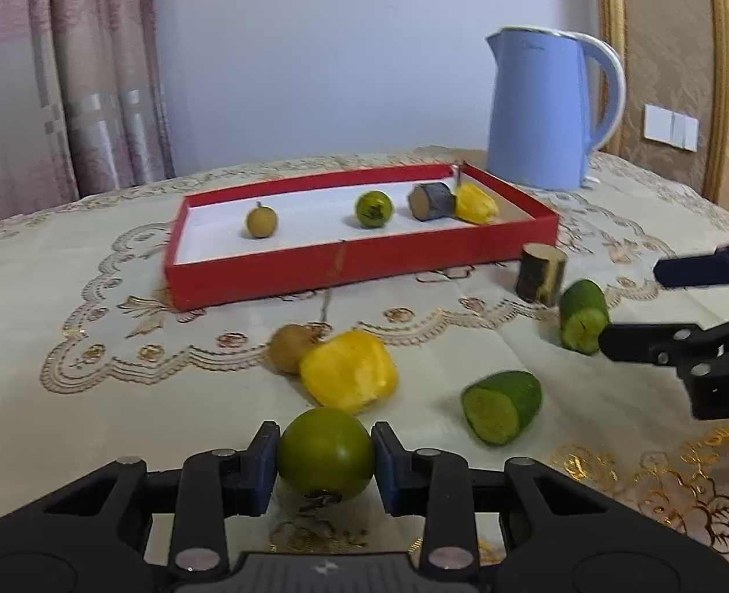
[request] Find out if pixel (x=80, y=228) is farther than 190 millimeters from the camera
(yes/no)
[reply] Yes.
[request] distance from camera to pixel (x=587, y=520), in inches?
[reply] 2.6 inches.
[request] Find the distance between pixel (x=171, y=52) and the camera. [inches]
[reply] 43.6 inches.
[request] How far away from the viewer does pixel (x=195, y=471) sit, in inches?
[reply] 3.3 inches.
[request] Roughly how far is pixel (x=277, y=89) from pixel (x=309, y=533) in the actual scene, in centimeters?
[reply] 125.1 centimeters.
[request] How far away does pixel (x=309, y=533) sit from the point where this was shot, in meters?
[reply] 0.143 meters.
